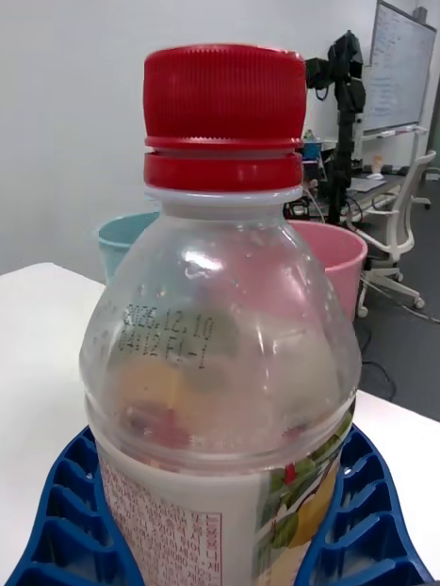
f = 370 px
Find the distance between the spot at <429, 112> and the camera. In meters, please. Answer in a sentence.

The camera is 5.08 metres from the spot at <429, 112>.

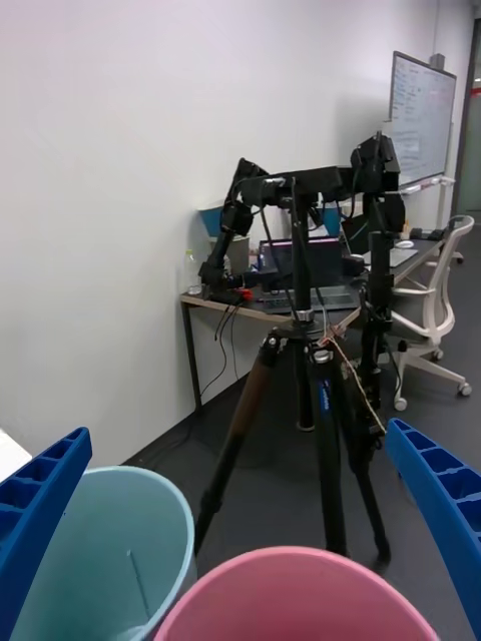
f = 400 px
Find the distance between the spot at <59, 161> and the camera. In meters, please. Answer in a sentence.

The camera is 1.32 metres from the spot at <59, 161>.

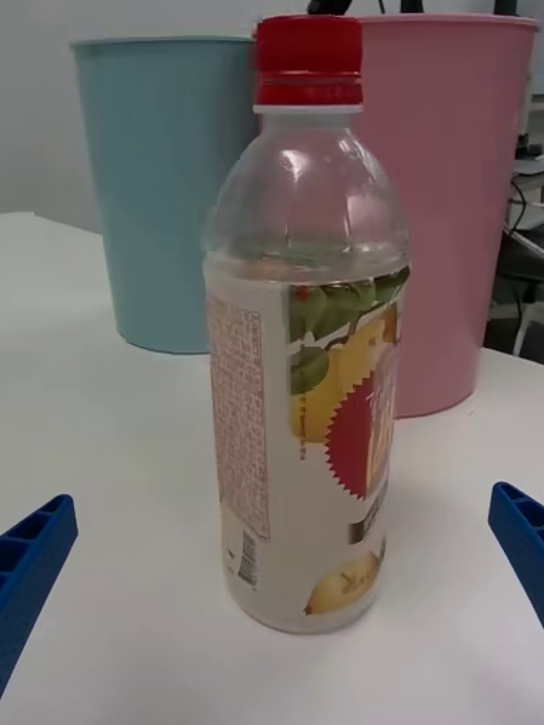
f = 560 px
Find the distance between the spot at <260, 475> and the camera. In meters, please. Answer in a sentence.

The camera is 0.19 metres from the spot at <260, 475>.

